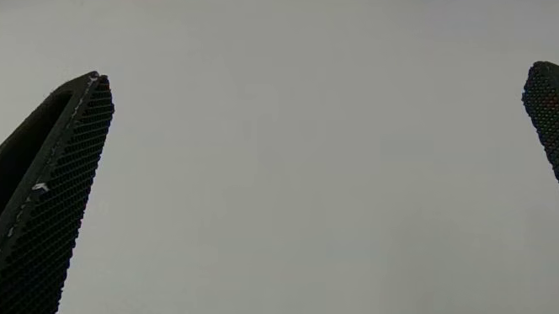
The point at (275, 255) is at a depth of 264mm.
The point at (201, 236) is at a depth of 272mm.
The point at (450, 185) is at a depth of 292mm.
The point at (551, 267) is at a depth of 254mm.
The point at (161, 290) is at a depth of 251mm.
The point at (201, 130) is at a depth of 329mm.
